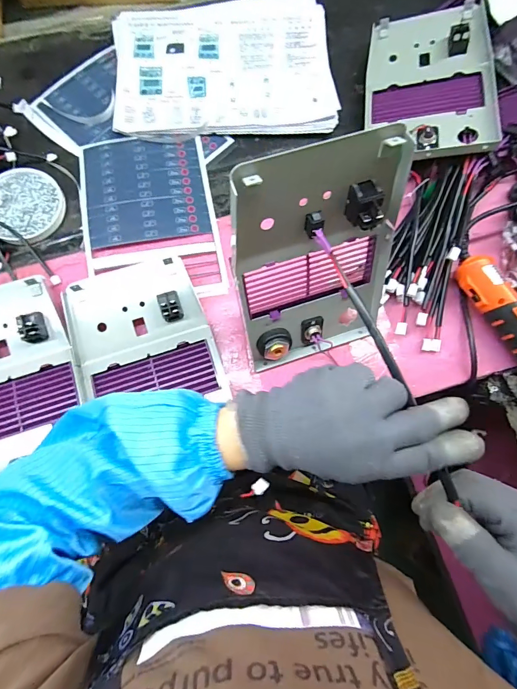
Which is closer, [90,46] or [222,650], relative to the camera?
[222,650]

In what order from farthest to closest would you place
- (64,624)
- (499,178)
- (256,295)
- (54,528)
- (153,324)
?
(499,178)
(153,324)
(256,295)
(54,528)
(64,624)

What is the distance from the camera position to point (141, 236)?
45.7 centimetres

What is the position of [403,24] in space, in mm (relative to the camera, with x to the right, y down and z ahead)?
(205, -454, 523)

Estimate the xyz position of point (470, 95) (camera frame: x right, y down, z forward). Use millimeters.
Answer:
(271, -319, 474)

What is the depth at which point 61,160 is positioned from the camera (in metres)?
0.49

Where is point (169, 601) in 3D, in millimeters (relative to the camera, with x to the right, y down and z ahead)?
(-59, 170, 246)

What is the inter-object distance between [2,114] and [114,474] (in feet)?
1.75

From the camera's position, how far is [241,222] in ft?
0.91

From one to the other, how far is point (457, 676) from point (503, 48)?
0.72m

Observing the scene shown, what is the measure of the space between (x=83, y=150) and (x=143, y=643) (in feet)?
1.77

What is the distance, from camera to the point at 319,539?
0.31 metres

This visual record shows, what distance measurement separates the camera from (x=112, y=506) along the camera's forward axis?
27.3cm

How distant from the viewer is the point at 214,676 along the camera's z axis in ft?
0.61

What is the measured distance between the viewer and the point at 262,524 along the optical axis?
33.4 cm

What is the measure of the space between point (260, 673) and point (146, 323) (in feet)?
1.08

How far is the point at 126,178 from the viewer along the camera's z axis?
473 millimetres

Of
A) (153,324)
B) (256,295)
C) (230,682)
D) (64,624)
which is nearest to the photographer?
(230,682)

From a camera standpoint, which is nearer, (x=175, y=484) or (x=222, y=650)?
(x=222, y=650)

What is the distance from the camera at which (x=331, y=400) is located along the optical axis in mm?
246

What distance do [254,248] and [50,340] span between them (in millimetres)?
265

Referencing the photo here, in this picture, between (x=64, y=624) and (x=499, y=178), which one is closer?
(x=64, y=624)
